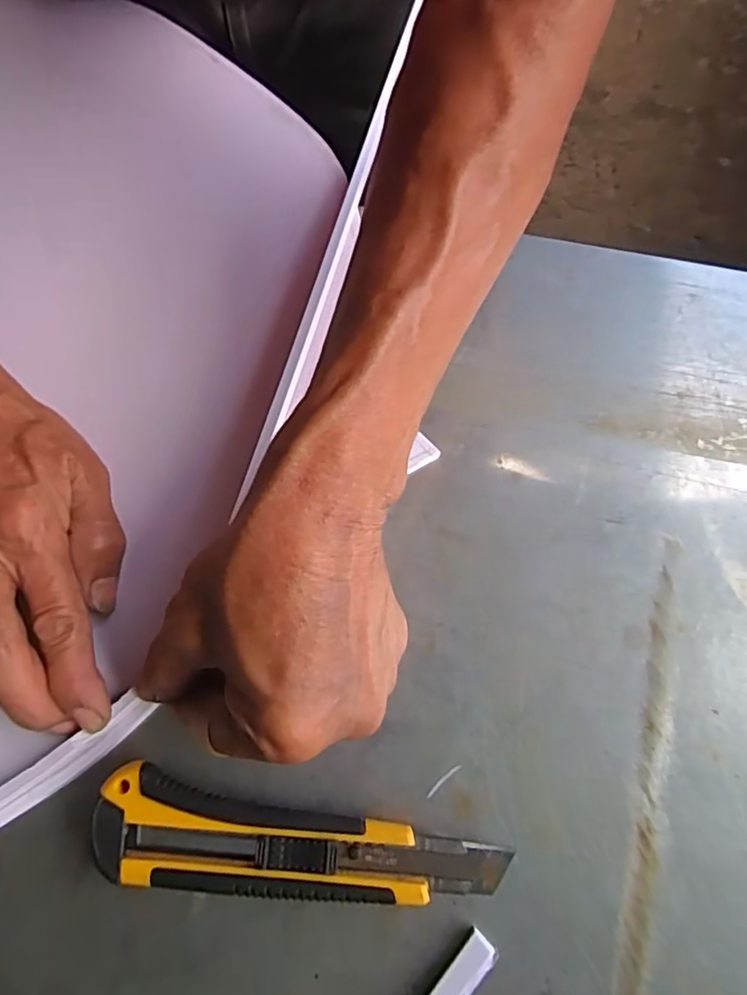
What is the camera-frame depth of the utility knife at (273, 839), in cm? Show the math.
Edge pixels: (98, 796), (496, 891)
Actual span parallel to the image plane ≈ 16.5 cm
Apparent span = sqrt((496 - 98)^2 + (891 - 796)^2) = 409 px
Focal length ≈ 580 px
Distance = focal length * actual span / apparent span = 580 * 16.5 / 409 = 23.4 cm
